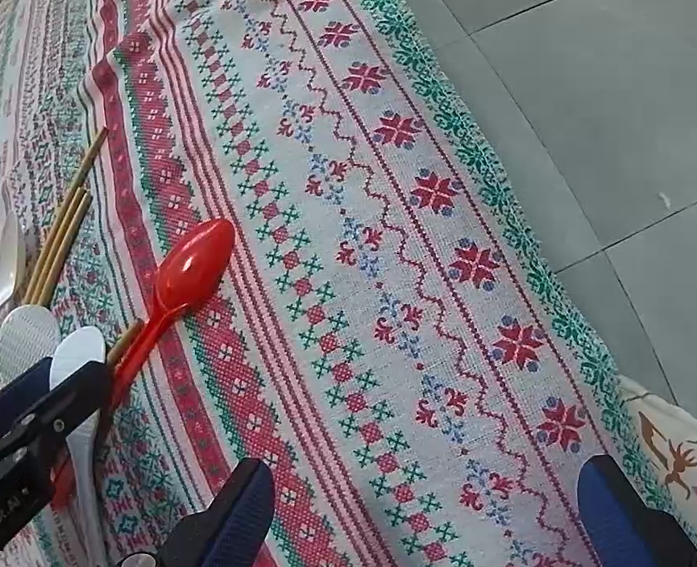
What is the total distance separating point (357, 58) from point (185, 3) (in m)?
0.126

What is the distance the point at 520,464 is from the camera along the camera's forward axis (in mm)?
138

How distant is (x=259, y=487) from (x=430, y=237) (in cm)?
9.6

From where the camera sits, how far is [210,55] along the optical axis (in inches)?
8.79

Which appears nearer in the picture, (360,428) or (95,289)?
(360,428)

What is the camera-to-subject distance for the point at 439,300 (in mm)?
157

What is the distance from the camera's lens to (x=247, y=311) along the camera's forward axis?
18.8 centimetres

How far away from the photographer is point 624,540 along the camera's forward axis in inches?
2.85

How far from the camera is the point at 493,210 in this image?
0.164 meters

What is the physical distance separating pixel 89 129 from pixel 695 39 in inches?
23.20

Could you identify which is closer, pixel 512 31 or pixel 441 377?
pixel 441 377

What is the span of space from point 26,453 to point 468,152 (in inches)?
7.43

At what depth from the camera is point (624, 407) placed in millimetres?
148

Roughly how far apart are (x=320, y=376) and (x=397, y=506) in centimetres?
5.2

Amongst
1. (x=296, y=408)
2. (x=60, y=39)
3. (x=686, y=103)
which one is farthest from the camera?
(x=686, y=103)

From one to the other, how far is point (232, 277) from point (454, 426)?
102 millimetres

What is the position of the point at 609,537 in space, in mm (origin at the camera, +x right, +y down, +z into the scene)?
(51, 50, 79)

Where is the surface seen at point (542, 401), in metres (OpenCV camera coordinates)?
(0.059, 0.036, 0.140)

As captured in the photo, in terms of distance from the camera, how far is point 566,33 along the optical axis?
47.7 centimetres

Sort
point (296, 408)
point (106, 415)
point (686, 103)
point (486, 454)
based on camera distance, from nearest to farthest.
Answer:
point (486, 454)
point (296, 408)
point (106, 415)
point (686, 103)

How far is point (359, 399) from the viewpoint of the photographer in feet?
0.538

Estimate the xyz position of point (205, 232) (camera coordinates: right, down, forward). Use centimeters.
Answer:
(-5.9, -2.1, 19.8)

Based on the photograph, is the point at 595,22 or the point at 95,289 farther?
the point at 595,22
